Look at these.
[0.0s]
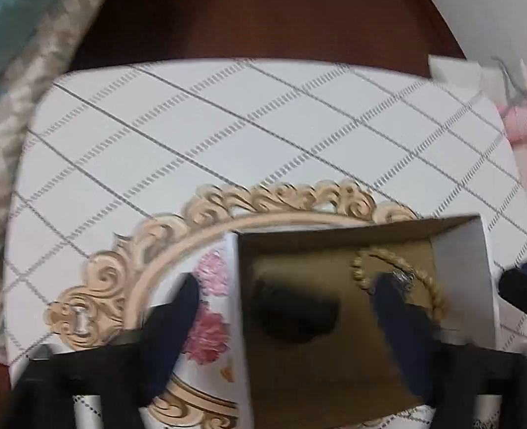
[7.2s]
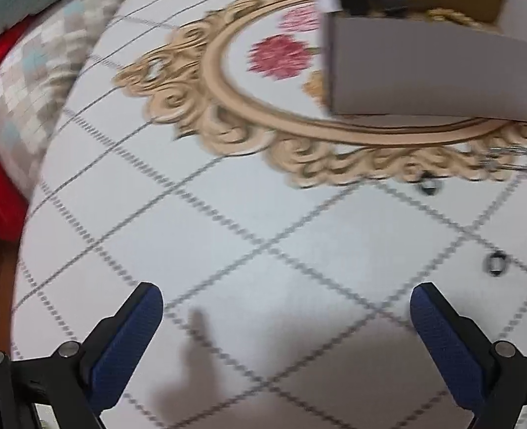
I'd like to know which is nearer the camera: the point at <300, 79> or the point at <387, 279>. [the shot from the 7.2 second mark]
The point at <387, 279> is the nearer one.

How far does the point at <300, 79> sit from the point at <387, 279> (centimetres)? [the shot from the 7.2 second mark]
It's about 13.0 centimeters.

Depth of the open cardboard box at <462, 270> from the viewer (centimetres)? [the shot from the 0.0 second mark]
It's 19.5 centimeters away.

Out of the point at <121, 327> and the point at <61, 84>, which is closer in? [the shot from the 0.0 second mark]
That's the point at <121, 327>.

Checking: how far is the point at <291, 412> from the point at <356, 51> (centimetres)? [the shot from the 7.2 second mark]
Approximately 16.9 centimeters.

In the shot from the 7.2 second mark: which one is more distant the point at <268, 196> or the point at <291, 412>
The farther one is the point at <268, 196>.

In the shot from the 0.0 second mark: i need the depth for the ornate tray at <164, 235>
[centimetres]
The ornate tray at <164, 235> sits about 22.6 centimeters away.

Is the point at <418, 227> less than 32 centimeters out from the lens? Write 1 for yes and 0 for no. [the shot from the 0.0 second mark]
1

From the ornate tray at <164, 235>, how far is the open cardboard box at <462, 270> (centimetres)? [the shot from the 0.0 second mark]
Straight line: 23.3 centimeters.

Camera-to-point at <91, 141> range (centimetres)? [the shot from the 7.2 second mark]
Looks like 19.2 centimeters.

